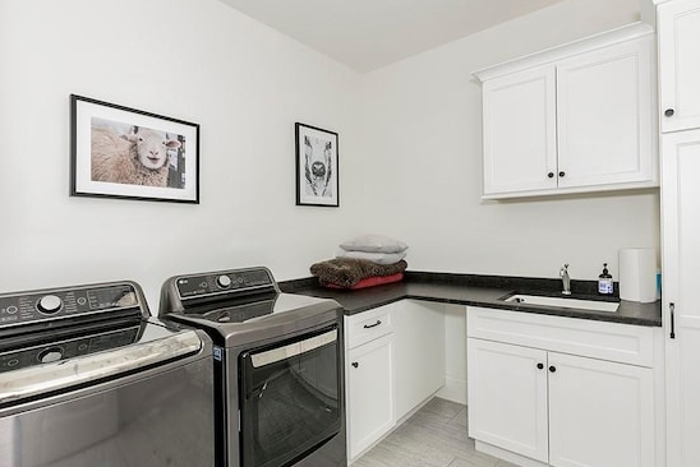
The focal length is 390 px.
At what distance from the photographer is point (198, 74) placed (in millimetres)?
2148

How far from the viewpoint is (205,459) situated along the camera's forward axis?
55.3 inches

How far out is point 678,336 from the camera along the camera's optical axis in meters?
1.63

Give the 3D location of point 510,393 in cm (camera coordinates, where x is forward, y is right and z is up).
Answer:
(210, 85, -84)

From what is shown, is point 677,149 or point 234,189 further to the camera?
point 234,189

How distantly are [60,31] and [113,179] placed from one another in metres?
0.64

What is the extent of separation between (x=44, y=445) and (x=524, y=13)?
10.1ft

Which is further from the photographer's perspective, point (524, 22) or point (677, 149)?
point (524, 22)

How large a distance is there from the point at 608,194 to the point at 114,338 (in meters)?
2.49

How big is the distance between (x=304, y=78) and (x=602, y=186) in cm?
200

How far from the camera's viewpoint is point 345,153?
3.15 meters

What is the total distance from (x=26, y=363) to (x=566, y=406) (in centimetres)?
216

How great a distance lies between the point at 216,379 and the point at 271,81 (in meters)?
1.87

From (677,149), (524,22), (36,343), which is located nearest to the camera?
(36,343)

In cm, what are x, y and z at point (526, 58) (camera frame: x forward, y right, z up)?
(215, 99, 98)

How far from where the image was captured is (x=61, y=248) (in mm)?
1675

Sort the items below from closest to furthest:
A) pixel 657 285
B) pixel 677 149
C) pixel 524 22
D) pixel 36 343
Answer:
pixel 36 343, pixel 677 149, pixel 657 285, pixel 524 22

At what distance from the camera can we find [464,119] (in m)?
2.78

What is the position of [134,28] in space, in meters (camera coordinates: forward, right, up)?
(1.89, -1.04, 0.99)

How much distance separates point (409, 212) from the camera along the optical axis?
122 inches

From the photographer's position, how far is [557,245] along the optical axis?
2422 mm

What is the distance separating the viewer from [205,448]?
1.40 metres

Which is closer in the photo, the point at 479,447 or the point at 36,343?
the point at 36,343
